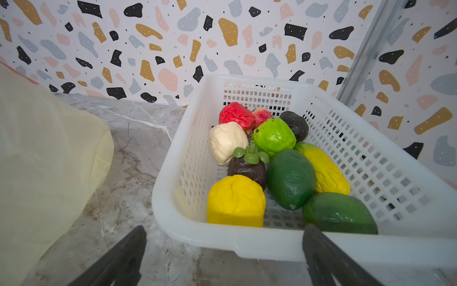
- the white basket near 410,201 left-right relation to gripper: right
- the red fruit near 235,113 offset from fingertips along pointing direction (inches): 9
- gripper tip distance to the green fruit near 291,175 (inches): 6
